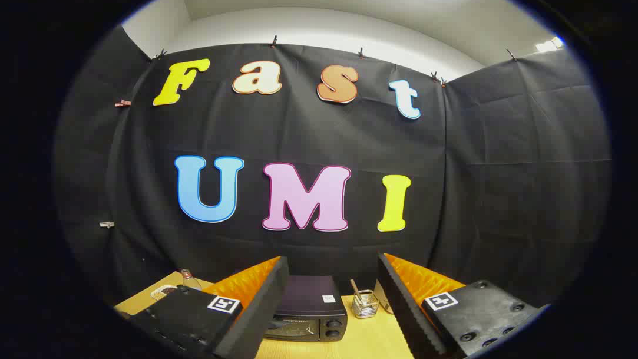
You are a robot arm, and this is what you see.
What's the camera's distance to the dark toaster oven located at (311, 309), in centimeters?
The camera is 36.0 cm from the dark toaster oven located at (311, 309).
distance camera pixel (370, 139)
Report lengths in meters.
The camera is 0.841 m from pixel (370, 139).
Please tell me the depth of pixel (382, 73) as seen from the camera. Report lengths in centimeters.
The camera is 86.1 cm from pixel (382, 73).
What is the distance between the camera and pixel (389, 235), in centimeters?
I'd estimate 84.8 cm.
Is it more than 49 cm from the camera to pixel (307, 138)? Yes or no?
yes
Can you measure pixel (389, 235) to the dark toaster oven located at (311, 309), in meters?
The distance is about 0.606 m.
